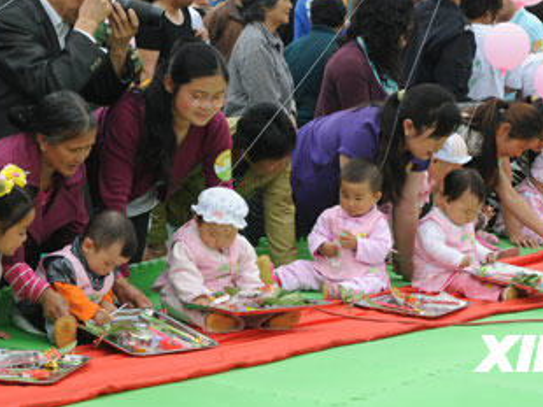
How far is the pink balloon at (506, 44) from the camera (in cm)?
564.5
